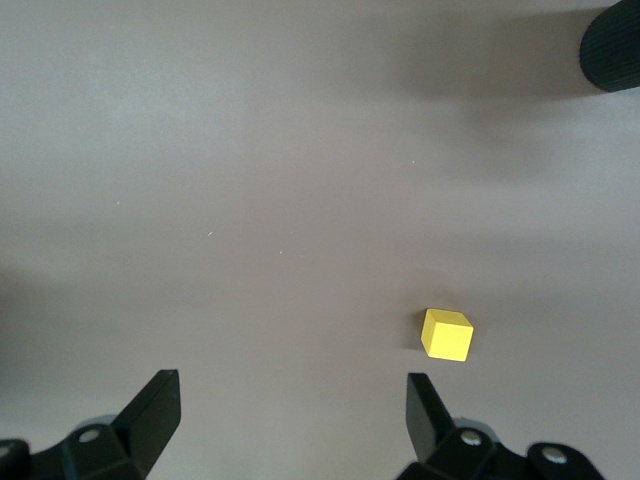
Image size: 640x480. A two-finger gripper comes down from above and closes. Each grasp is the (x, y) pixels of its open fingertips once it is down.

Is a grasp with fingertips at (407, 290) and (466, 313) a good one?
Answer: No

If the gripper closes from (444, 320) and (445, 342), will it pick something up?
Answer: No

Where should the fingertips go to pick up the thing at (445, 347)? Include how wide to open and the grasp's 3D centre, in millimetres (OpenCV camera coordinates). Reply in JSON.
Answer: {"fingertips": [[414, 322], [473, 342]], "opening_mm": 86, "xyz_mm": [165, 124, 524]}

